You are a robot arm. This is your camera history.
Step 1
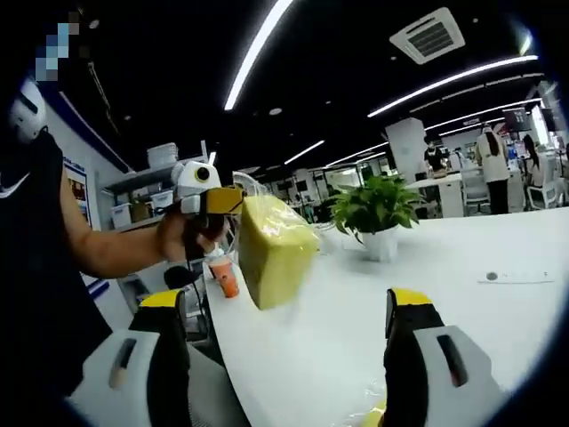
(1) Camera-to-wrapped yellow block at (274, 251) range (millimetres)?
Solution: Approximately 121 mm.
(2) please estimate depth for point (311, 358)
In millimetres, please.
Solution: That's 298 mm.
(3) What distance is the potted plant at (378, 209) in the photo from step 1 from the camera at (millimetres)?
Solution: Roughly 553 mm from the viewpoint.
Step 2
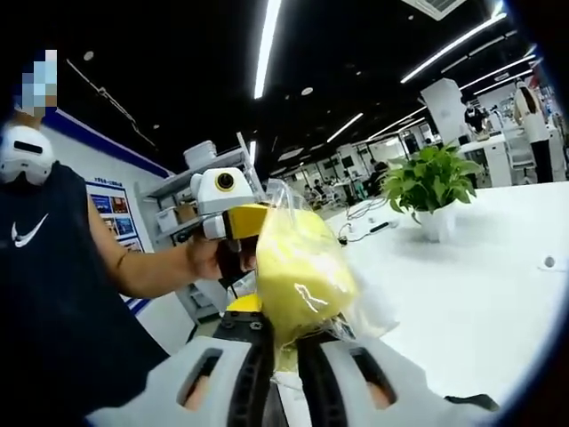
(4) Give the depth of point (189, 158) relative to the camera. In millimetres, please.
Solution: 2068 mm.
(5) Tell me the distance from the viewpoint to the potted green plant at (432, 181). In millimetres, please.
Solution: It's about 426 mm away.
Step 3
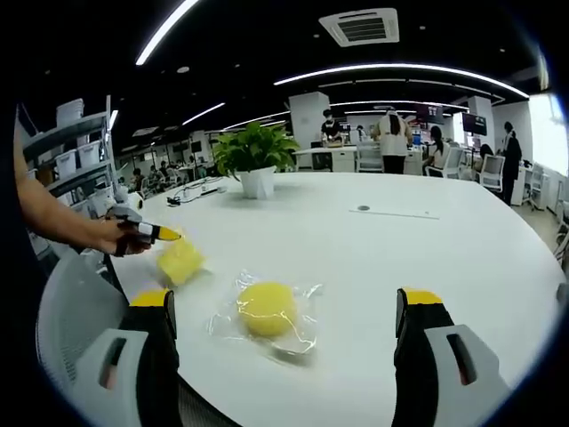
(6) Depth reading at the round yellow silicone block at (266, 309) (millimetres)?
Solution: I'd say 208 mm.
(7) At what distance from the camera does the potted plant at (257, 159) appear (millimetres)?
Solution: Approximately 730 mm.
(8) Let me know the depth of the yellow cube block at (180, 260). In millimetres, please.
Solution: Its depth is about 329 mm.
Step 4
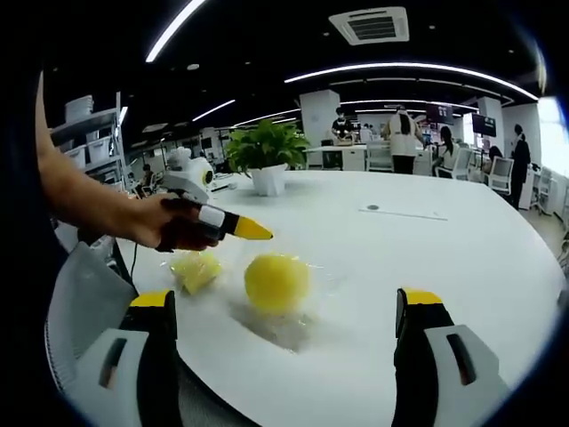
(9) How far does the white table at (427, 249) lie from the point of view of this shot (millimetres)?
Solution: That's 307 mm.
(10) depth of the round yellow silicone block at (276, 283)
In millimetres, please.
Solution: Around 212 mm.
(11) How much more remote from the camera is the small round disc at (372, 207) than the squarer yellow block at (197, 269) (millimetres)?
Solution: Depth difference is 245 mm.
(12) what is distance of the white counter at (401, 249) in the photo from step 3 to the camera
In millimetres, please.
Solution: About 330 mm from the camera.
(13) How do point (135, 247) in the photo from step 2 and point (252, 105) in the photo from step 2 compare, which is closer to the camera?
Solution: Point (135, 247) in the photo from step 2 is closer.
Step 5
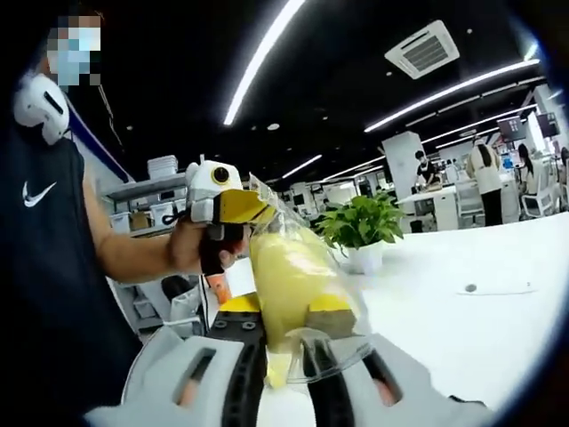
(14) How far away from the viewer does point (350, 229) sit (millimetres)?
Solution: 676 mm.
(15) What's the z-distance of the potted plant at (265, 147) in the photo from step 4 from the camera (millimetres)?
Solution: 689 mm, roughly.
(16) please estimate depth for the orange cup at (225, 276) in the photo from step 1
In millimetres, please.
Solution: Depth: 674 mm.
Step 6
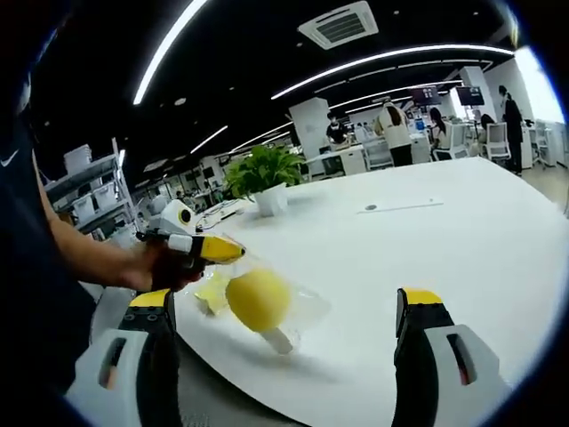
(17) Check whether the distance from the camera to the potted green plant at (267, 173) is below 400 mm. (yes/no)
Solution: no
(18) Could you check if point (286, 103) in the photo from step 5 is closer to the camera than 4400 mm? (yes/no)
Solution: yes
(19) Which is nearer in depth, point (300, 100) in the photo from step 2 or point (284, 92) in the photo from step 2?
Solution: Should be point (284, 92) in the photo from step 2.
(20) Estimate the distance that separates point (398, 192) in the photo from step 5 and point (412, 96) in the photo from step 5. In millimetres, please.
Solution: About 2838 mm.
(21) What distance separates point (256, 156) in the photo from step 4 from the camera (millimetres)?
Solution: The camera is 733 mm from point (256, 156) in the photo from step 4.
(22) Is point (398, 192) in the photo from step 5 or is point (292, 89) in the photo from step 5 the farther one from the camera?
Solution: Point (398, 192) in the photo from step 5, I'd say.
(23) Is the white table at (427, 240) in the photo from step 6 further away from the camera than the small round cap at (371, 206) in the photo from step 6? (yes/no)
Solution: no
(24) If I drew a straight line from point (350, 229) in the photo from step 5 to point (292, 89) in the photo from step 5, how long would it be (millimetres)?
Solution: Approximately 2571 mm.
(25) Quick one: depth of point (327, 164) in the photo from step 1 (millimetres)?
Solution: The depth is 6155 mm.
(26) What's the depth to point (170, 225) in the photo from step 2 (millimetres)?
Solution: I'd estimate 1886 mm.
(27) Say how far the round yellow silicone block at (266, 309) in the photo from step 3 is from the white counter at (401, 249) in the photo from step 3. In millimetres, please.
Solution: 292 mm or so.
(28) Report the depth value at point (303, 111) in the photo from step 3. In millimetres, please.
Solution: It's 5048 mm away.
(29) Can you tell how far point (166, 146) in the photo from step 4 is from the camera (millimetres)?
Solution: Somewhere near 5126 mm.
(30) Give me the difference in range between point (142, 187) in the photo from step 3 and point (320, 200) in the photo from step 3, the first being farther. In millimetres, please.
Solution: Around 3723 mm deeper.
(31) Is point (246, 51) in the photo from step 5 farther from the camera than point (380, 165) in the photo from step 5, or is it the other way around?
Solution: The more distant is point (380, 165) in the photo from step 5.
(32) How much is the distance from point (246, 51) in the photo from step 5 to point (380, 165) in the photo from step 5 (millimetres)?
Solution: Approximately 5179 mm.
